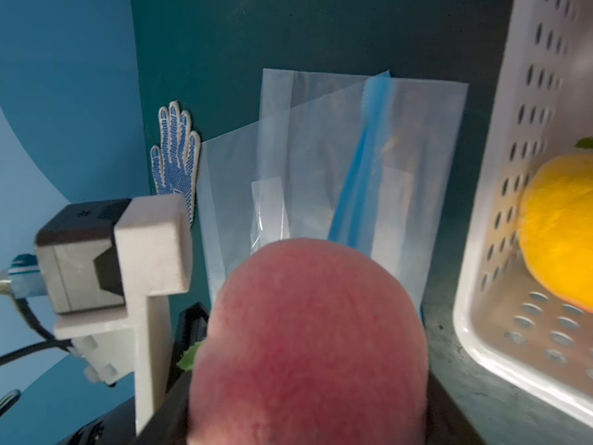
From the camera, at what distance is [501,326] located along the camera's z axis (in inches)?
6.56

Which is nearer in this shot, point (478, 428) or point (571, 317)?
point (571, 317)

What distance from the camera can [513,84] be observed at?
0.429 feet

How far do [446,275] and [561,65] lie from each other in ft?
0.446

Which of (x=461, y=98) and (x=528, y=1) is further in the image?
(x=461, y=98)

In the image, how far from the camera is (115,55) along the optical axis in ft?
1.955

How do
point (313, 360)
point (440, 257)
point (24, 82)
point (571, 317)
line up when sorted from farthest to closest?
point (24, 82)
point (440, 257)
point (571, 317)
point (313, 360)

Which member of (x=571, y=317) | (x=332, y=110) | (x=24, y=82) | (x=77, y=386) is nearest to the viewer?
(x=571, y=317)

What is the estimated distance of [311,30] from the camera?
0.952ft

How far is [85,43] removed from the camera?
1.853ft

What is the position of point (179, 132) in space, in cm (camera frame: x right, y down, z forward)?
(-17.1, -12.3, 48.7)

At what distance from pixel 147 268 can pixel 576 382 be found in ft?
0.562

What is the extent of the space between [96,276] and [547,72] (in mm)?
205

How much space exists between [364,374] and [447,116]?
0.198 m

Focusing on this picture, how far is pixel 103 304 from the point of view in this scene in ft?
0.411

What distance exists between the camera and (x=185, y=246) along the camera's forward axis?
0.421 feet

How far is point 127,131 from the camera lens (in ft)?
2.082

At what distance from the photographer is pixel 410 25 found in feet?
0.757

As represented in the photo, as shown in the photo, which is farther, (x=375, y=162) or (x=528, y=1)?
(x=375, y=162)

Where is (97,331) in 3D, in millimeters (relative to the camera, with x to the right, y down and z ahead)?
(-74, 37, 127)

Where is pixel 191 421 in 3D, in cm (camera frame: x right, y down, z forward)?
(-2.3, 4.0, 7.6)

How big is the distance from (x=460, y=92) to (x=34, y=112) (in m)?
0.629

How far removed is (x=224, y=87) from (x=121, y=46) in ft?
1.129
